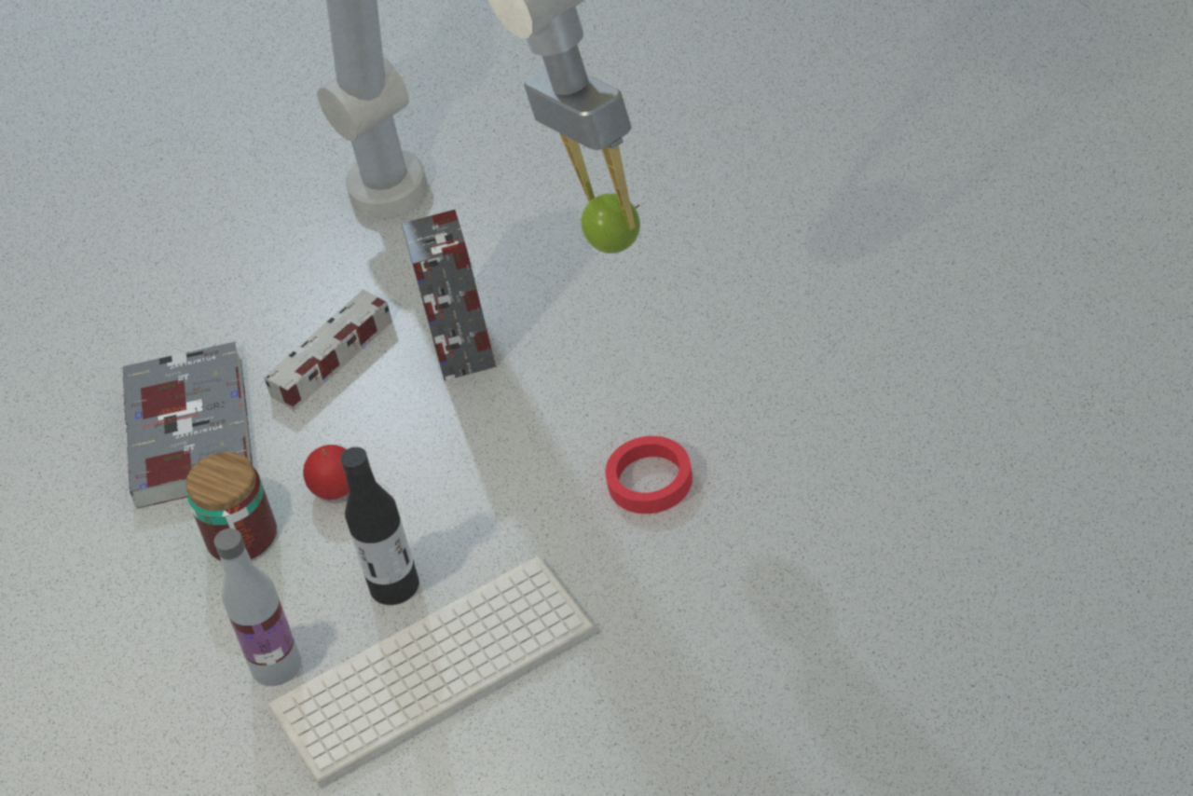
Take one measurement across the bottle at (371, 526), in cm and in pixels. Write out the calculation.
Actual size ≈ 5.8 cm
Opposite edges: (351, 533), (399, 517)
Apparent size = √((399 - 351)² + (533 - 517)²) = 51 px
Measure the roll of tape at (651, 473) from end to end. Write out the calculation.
Actual size ≈ 10.1 cm
Opposite edges: (607, 481), (691, 467)
Apparent size = √((691 - 607)² + (481 - 467)²) = 85 px
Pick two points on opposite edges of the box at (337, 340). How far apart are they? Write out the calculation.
Actual size ≈ 19.1 cm
Opposite edges: (273, 398), (383, 300)
Apparent size = √((383 - 273)² + (398 - 300)²) = 147 px
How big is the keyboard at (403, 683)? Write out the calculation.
Actual size ≈ 35.7 cm
Opposite edges: (293, 745), (567, 592)
Apparent size = √((567 - 293)² + (745 - 592)²) = 314 px
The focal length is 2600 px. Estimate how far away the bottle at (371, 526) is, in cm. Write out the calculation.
Distance = focal length × actual size / apparent size = 2600 × 5.8 / 51 = 295.7 cm
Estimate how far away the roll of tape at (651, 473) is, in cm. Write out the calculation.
Distance = focal length × actual size / apparent size = 2600 × 10.1 / 85 = 308.9 cm
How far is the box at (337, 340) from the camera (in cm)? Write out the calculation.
Distance = focal length × actual size / apparent size = 2600 × 19.1 / 147 = 337.8 cm
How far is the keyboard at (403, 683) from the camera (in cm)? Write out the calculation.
Distance = focal length × actual size / apparent size = 2600 × 35.7 / 314 = 295.6 cm
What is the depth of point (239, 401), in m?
3.251
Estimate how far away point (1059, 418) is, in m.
3.089
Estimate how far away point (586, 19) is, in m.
3.713
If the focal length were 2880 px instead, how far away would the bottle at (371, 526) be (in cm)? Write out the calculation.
Distance = focal length × actual size / apparent size = 2880 × 5.8 / 51 = 327.5 cm
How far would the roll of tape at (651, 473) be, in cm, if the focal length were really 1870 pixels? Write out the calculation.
Distance = focal length × actual size / apparent size = 1870 × 10.1 / 85 = 222.2 cm
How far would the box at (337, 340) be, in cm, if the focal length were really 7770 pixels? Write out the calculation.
Distance = focal length × actual size / apparent size = 7770 × 19.1 / 147 = 1009.6 cm
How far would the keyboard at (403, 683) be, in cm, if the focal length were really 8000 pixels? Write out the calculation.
Distance = focal length × actual size / apparent size = 8000 × 35.7 / 314 = 909.6 cm
